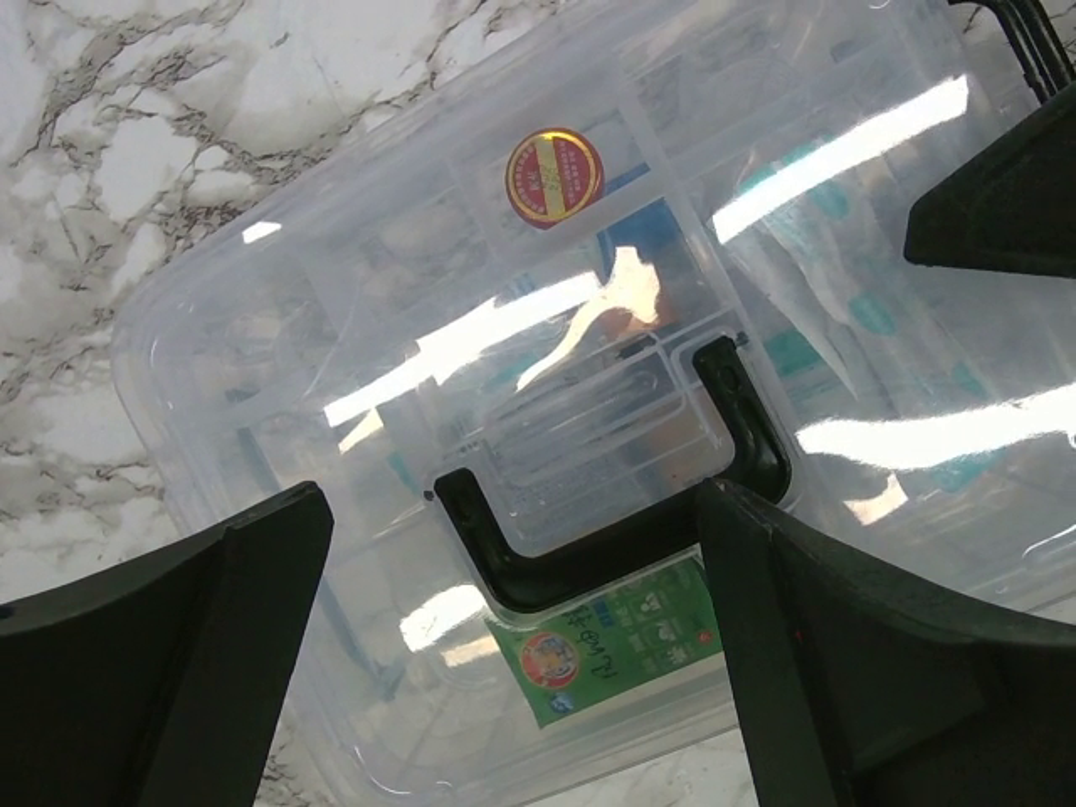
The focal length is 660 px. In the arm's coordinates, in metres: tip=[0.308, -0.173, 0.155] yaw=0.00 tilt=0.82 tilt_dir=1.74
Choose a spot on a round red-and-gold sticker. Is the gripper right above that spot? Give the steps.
Round red-and-gold sticker: at (555, 177)
Going straight down, the gripper lands at: (521, 486)
Offset right in the picture ≈ 0.008 m
Offset up in the picture ≈ 0.074 m
Picture right, in the arm's axes = (cos(yaw), sin(yaw)) = (cos(0.00), sin(0.00)) = (1.000, 0.000)
Picture up, in the arm's axes = (-sin(yaw), cos(yaw)) = (0.000, 1.000)
Move = offset right * picture right + offset up * picture up = 0.008 * (1.000, 0.000) + 0.074 * (0.000, 1.000) = (0.008, 0.074) m
New position = tip + move = (0.308, -0.173) + (0.008, 0.074) = (0.316, -0.099) m
Length of the move = sqrt(0.008^2 + 0.074^2) = 0.074 m
Lined up (within 0.02 m)? 0.074 >= 0.02, so no
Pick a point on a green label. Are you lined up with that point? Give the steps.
Green label: at (651, 626)
Going straight down, the gripper lands at: (521, 486)
Offset right in the picture ≈ 0.031 m
Offset up in the picture ≈ -0.035 m
Picture right, in the arm's axes = (cos(yaw), sin(yaw)) = (cos(0.00), sin(0.00)) = (1.000, 0.000)
Picture up, in the arm's axes = (-sin(yaw), cos(yaw)) = (0.000, 1.000)
Move = offset right * picture right + offset up * picture up = 0.031 * (1.000, 0.000) + (-0.035) * (0.000, 1.000) = (0.031, -0.035) m
New position = tip + move = (0.308, -0.173) + (0.031, -0.035) = (0.339, -0.208) m
Length of the move = sqrt(0.031^2 + (-0.035)^2) = 0.047 m
Lined up (within 0.02 m)? 0.047 >= 0.02, so no
